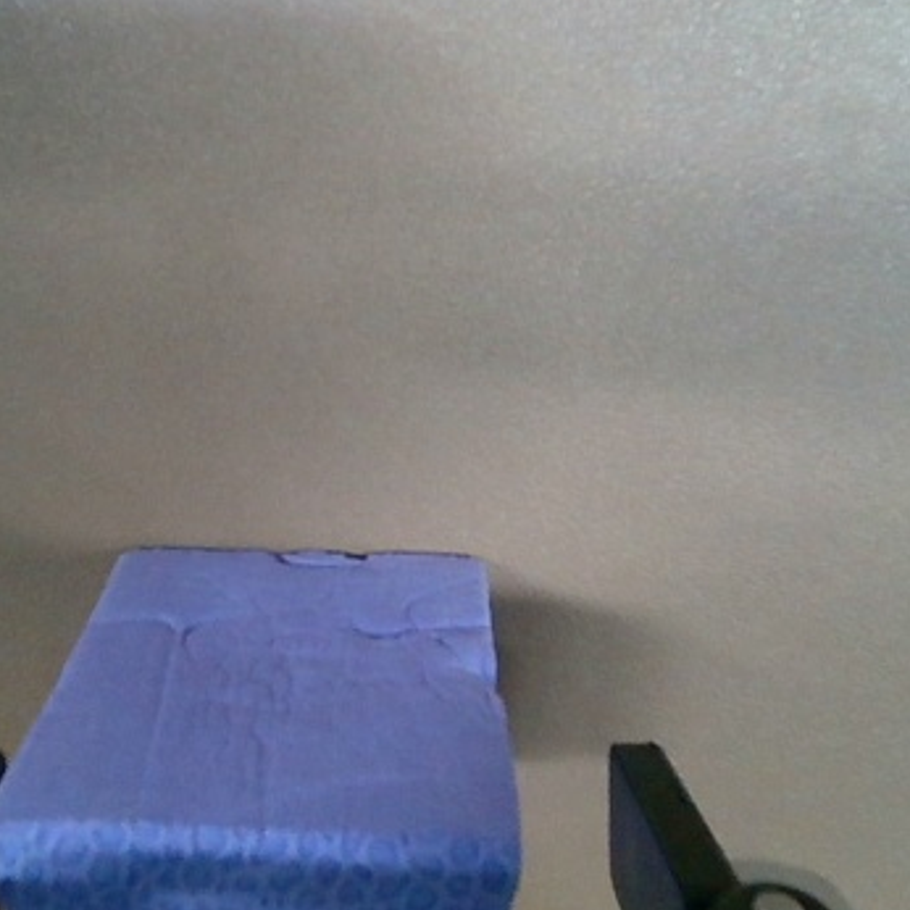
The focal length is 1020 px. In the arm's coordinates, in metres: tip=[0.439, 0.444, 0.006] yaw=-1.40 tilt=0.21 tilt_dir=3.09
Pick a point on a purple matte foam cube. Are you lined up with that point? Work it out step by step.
Purple matte foam cube: at (272, 766)
Where the gripper would land: (318, 723)
Gap right in the image ≈ 0.000 m
Gap up in the image ≈ 0.030 m, ignoring height (the point only appears below the landing spot because of the viewpoint)
Image right, in the arm's axes = (cos(yaw), sin(yaw)) = (cos(-1.40), sin(-1.40)) = (0.170, -0.985)
Image up, in the arm's axes = (-sin(yaw), cos(yaw)) = (0.985, 0.170)
Move = gap right · image right + gap up · image up = 0.000 · (0.170, -0.985) + 0.030 · (0.985, 0.170) = (0.030, 0.005) m
Target = tip + move = (0.439, 0.444) + (0.030, 0.005) = (0.469, 0.449) m
Length of the move = √(0.030² + 0.005²) = 0.030 m
Lined up (within 0.02 m)? 0.030 ≥ 0.02, so no
